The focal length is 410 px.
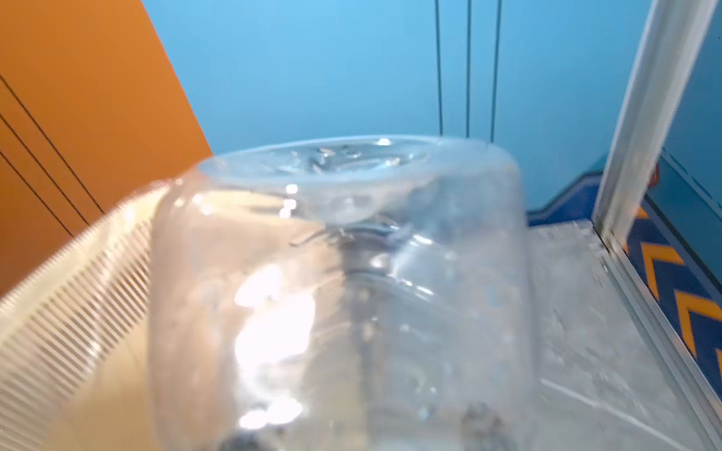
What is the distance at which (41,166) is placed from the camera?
1.877 ft

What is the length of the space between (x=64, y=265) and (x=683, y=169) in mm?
680

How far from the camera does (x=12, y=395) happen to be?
32.5cm

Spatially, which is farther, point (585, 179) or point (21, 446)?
point (585, 179)

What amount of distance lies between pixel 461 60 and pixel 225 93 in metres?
0.301

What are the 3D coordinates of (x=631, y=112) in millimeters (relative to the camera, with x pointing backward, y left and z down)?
(-534, -370, -145)

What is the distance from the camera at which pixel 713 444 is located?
0.446 meters

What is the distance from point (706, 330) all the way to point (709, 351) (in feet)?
0.080

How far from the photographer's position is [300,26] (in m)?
0.455

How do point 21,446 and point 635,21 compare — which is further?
point 635,21

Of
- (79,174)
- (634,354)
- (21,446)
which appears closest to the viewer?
(21,446)

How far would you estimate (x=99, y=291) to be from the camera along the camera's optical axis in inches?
14.57

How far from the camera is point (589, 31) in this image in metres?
0.470

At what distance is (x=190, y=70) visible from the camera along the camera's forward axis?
48.6 centimetres

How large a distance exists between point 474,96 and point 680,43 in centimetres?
23.6

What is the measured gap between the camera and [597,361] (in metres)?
0.512

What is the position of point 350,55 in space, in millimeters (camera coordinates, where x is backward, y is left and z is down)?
(-481, 13, -196)

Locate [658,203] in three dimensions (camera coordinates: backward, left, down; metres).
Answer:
(-0.558, -0.419, -0.030)

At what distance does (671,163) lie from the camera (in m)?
0.520

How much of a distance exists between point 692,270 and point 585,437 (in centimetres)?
24.9

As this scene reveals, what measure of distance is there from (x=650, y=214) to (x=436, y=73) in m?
0.376

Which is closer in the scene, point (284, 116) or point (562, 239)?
point (284, 116)

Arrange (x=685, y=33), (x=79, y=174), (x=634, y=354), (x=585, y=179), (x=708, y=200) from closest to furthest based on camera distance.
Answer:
1. (x=685, y=33)
2. (x=708, y=200)
3. (x=634, y=354)
4. (x=79, y=174)
5. (x=585, y=179)
